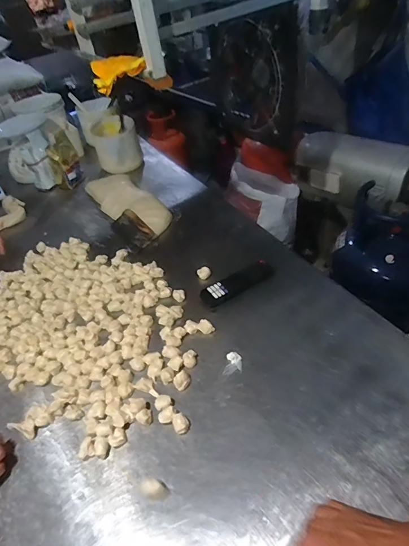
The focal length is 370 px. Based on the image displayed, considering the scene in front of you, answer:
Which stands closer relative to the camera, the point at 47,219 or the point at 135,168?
the point at 47,219

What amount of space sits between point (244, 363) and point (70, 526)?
13.86 inches

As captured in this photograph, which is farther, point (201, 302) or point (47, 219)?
point (47, 219)

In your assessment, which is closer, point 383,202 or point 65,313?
point 65,313

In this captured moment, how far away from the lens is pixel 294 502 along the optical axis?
0.49m

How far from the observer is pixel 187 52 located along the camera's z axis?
8.227 feet

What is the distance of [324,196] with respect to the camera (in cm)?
138.3

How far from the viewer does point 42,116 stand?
133.6 centimetres

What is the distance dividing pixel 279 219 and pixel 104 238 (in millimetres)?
674

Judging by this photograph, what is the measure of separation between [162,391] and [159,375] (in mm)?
30

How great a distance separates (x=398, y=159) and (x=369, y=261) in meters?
0.40

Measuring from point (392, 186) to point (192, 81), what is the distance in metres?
1.84

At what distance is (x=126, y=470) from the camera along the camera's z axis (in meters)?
0.56

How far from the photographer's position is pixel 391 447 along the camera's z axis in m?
0.52

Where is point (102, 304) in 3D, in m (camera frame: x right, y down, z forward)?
(-0.220, 0.069, 0.805)

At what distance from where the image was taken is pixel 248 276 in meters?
0.80

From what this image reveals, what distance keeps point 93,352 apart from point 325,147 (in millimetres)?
1034

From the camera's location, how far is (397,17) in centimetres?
118.1

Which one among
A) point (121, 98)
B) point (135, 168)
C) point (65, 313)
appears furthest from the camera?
point (121, 98)

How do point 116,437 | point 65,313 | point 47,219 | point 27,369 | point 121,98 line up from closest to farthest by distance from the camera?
point 116,437 < point 27,369 < point 65,313 < point 47,219 < point 121,98

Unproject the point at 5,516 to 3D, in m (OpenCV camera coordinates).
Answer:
(-0.288, 0.352, 0.539)

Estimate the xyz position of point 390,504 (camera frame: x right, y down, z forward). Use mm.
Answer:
(236, 294, 473)

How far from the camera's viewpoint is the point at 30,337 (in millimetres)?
757
